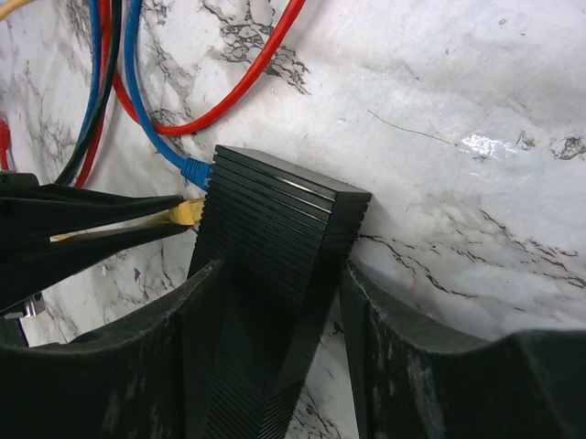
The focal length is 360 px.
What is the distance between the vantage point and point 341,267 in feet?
0.440

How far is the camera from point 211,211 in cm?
15.8

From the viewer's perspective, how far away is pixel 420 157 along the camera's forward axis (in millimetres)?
134

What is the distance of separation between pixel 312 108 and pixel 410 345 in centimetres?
12.3

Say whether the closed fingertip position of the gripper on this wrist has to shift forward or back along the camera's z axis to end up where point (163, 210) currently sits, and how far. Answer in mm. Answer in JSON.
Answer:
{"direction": "forward", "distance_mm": 50}

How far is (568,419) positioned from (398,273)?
0.371 ft

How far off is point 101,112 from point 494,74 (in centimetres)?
24.4

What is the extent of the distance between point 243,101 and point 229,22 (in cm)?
4.5

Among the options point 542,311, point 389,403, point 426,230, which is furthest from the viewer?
point 426,230

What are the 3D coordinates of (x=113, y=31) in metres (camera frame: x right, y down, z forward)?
(-0.126, -0.132, 0.245)

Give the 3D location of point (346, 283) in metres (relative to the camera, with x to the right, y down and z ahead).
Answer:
(0.017, 0.020, 0.120)

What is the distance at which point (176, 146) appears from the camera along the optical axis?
0.218 meters

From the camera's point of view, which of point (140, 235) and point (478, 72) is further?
point (140, 235)

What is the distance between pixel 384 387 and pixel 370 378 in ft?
0.043

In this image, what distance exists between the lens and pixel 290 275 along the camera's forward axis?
0.135 m

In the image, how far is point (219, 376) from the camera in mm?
161

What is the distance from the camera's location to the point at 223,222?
0.503 ft

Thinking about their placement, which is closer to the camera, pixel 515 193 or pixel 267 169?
pixel 515 193

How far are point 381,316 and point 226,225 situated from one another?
0.086m

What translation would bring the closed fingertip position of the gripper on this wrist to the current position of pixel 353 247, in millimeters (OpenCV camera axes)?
(30, -9, 2)

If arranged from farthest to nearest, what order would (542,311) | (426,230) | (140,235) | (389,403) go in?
(140,235) > (426,230) > (542,311) > (389,403)

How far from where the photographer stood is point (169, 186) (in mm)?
222

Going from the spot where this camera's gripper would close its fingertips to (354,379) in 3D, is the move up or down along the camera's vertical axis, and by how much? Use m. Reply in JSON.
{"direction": "down", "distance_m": 0.027}

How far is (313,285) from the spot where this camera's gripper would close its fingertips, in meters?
0.019

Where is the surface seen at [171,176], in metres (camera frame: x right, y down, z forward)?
(-0.077, -0.028, 0.221)

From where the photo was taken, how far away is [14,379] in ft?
0.138
